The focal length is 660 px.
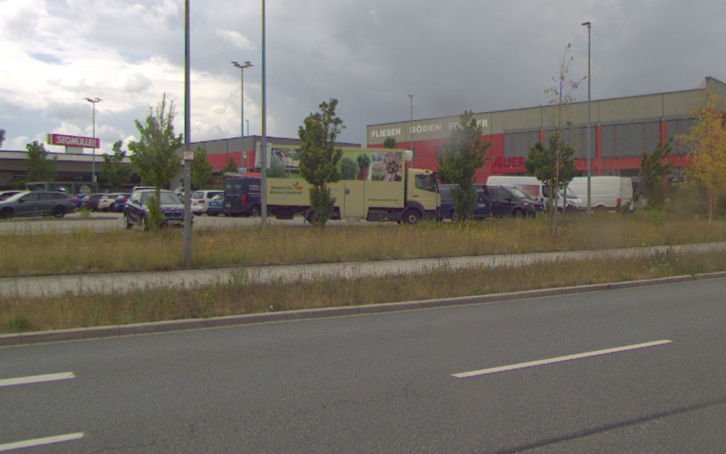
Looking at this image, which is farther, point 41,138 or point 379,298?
point 41,138

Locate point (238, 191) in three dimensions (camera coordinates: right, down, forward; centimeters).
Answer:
(-726, -201, 3866)

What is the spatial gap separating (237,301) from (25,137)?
75.0 meters

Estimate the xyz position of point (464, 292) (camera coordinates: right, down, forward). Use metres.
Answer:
(1.65, 1.01, 10.63)

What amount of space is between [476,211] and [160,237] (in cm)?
1847

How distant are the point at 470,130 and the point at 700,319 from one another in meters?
22.0

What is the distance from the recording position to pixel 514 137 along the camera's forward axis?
75789mm

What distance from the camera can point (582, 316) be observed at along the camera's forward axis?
8573 mm

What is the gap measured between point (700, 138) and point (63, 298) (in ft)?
98.9

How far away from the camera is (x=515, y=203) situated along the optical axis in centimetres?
3545

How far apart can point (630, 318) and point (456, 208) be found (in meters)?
21.3

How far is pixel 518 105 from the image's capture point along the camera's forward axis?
7529 cm

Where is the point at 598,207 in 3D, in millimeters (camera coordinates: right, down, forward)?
(13604, -1075, 37497)

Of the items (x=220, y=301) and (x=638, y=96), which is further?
(x=638, y=96)

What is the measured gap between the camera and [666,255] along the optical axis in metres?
14.9

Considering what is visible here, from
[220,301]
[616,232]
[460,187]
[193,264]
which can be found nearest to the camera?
[220,301]

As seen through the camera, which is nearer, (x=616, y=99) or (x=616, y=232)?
(x=616, y=232)

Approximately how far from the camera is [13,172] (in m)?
74.4

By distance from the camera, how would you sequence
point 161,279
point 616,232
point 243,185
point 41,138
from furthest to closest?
point 41,138
point 243,185
point 616,232
point 161,279

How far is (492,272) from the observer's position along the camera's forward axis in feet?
41.8

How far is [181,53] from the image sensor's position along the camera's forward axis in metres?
14.1

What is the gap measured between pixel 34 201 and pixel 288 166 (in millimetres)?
15926

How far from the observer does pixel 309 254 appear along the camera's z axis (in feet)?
51.7
